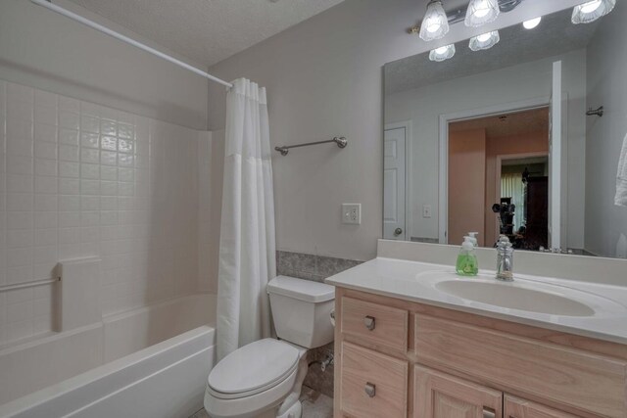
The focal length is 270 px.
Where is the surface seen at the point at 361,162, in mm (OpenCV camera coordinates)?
(262, -254, 1505)

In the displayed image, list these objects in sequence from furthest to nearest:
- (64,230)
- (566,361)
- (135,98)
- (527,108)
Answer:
(135,98)
(64,230)
(527,108)
(566,361)

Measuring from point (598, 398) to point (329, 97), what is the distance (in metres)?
1.58

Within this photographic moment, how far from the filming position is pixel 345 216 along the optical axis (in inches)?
61.5

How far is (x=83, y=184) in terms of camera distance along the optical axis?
1.66 meters

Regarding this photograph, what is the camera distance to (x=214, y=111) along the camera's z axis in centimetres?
233

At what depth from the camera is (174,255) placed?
2.13 m

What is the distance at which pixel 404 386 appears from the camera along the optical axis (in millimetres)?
871

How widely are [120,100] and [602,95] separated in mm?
2519

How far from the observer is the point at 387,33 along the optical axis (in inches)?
55.7

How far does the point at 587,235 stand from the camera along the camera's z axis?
102cm

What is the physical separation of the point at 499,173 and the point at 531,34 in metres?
0.56

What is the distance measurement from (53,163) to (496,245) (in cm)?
232

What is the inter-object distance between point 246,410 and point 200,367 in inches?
21.7

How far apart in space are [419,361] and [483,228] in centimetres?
68

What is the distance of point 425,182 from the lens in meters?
1.36

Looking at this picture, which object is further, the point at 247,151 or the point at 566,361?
the point at 247,151

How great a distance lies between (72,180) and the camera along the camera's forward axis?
1606mm

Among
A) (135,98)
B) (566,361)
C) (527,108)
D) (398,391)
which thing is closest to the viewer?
(566,361)

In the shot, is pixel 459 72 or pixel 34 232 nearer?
pixel 459 72

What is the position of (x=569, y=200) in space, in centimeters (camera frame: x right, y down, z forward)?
(98, -3, 105)

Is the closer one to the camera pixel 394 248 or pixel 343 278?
pixel 343 278

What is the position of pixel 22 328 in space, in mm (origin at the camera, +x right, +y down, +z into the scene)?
(-1523, 625, 1427)
